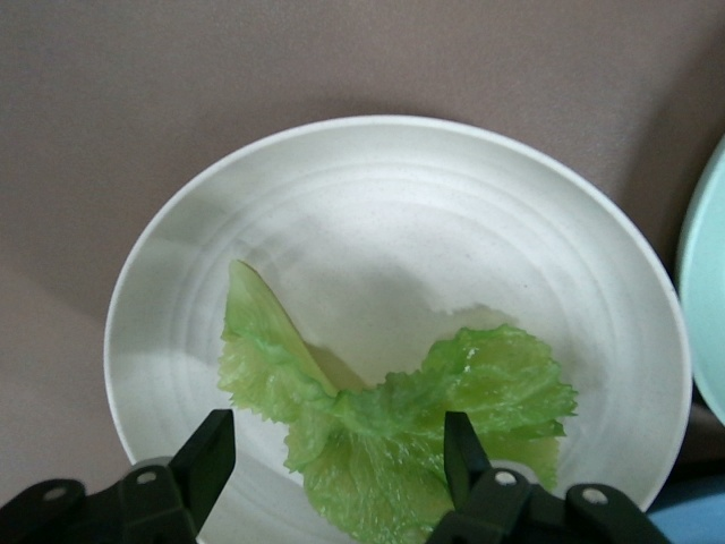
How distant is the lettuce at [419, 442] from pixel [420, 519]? roughly 3.3 cm
